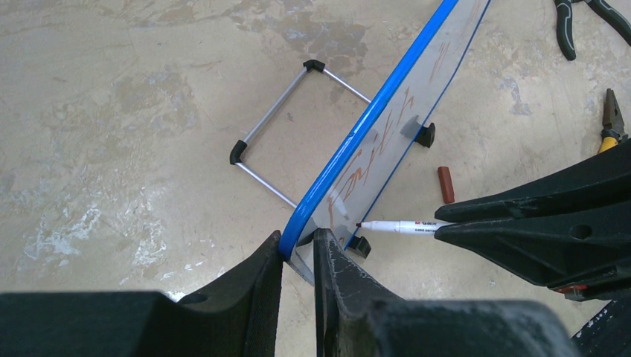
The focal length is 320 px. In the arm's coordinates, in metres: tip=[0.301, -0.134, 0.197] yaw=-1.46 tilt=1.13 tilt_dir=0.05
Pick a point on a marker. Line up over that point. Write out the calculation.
Marker: at (406, 227)
Going straight down, the gripper lands at: (303, 233)
Gap right in the picture ≈ 0.082 m
Gap up in the picture ≈ 0.014 m
Picture right, in the arm's axes = (cos(yaw), sin(yaw)) = (cos(-1.46), sin(-1.46)) = (0.111, -0.994)
Picture up, in the arm's axes = (-sin(yaw), cos(yaw)) = (0.994, 0.111)
Move = gap right * picture right + gap up * picture up = 0.082 * (0.111, -0.994) + 0.014 * (0.994, 0.111) = (0.023, -0.080) m
New position = tip + move = (0.301, -0.134) + (0.023, -0.080) = (0.324, -0.214) m
Length of the move = sqrt(0.023^2 + (-0.080)^2) = 0.083 m
Lined up before moving (within 0.02 m)? 0.083 >= 0.02, so no
